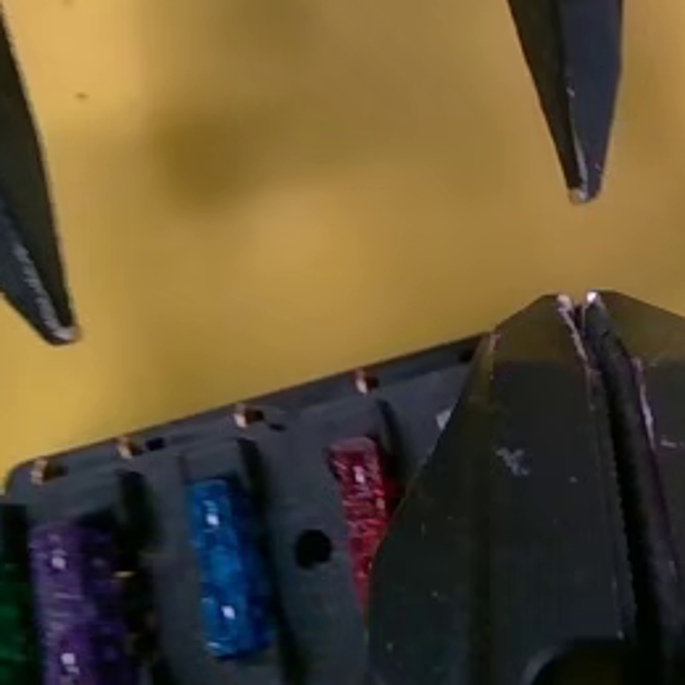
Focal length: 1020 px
Compared to the red fuse seen at [359, 462], does the blue-teal fuse seen at [235, 586] lie to the left or the right in this wrist-camera image? -> Left.
Vertical direction only, in the image: which way is the red fuse seen at [359, 462] from the blue-teal fuse seen at [235, 586], up or down? -> Up.
